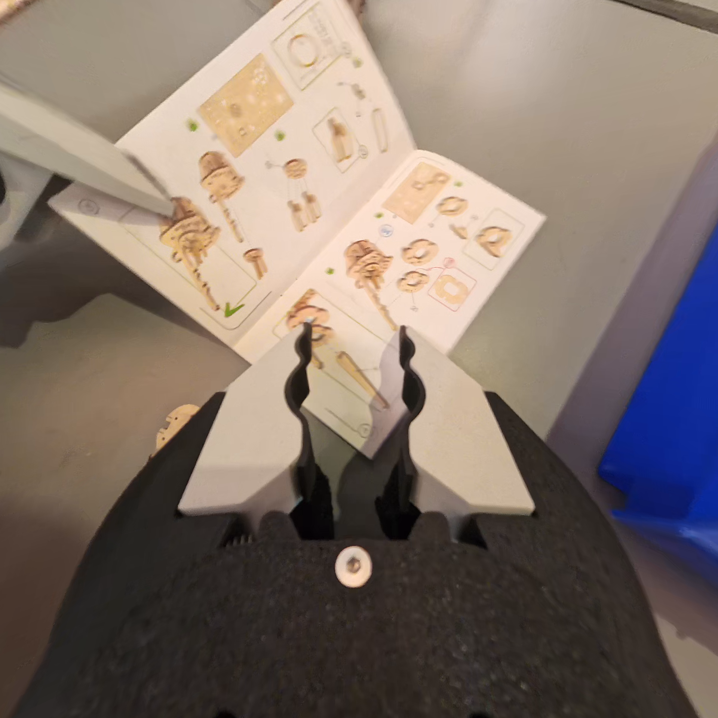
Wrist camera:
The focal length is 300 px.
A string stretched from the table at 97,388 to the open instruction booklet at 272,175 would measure 137 mm.
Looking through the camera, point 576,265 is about 165 mm away.
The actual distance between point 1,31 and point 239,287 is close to 309 mm.
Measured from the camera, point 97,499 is 137 mm away.
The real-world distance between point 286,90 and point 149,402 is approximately 161 mm.
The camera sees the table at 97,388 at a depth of 152 mm.
